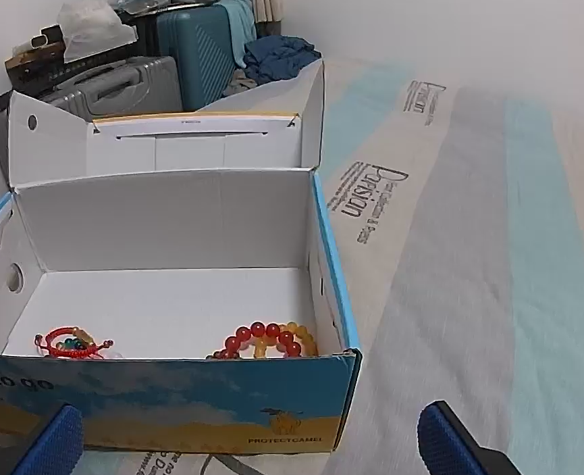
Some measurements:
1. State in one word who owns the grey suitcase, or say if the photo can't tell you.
Unknown
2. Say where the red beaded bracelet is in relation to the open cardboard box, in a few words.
Inside the box
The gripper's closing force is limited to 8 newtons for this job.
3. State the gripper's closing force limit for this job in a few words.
8 newtons
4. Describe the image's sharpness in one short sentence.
The image is slightly soft, but the main objects are still recognisable.
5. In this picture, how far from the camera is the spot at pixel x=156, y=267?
Around 456 mm.
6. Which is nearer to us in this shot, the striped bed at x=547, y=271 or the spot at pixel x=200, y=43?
Pretty sure it's the striped bed at x=547, y=271.
